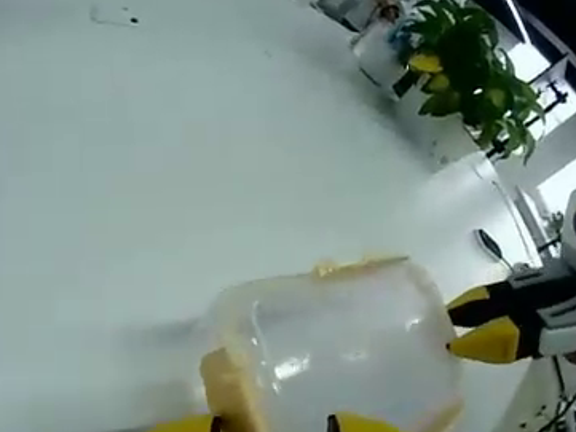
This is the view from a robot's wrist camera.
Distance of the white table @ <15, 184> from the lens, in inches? 6.2 inches
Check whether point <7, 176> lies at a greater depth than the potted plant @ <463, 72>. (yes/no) no
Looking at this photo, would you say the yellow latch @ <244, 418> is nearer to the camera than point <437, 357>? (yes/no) yes
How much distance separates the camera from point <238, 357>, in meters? 0.109 meters
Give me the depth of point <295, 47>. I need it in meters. 0.587 meters
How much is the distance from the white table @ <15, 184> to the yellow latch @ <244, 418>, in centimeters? 18.8 centimeters
